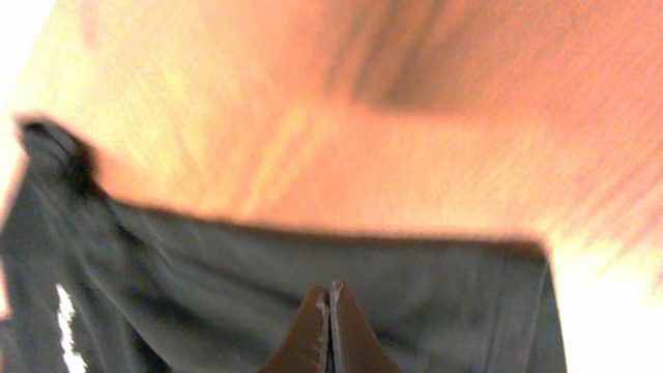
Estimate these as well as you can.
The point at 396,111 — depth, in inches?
Approximately 8.5 inches
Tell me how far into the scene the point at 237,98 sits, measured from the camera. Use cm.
Approximately 26.5 centimetres
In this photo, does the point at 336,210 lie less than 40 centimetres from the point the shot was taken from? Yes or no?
Yes
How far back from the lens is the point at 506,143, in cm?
Approximately 19.1 centimetres
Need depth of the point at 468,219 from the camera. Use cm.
Approximately 20.0 centimetres
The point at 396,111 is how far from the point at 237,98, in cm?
Approximately 12.7 centimetres
